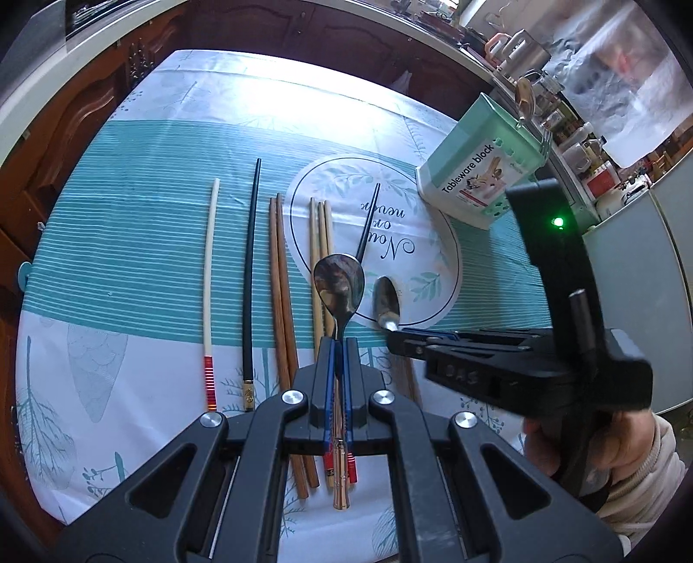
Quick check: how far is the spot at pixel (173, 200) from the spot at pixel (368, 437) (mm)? 220 millimeters
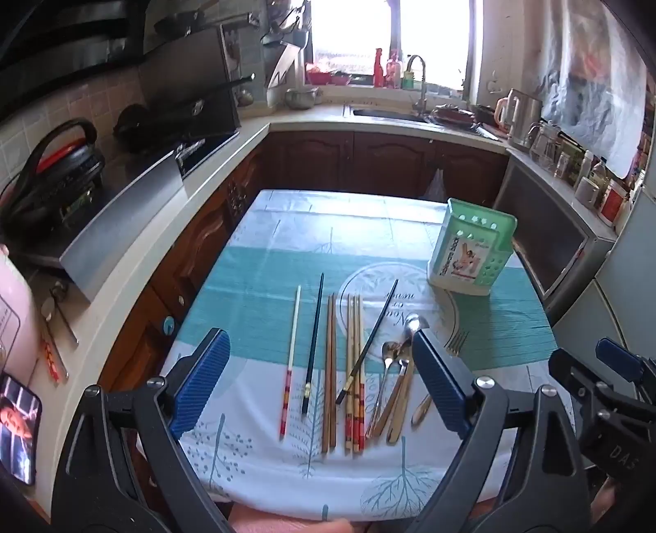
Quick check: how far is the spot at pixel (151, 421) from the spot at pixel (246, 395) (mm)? 264 millimeters
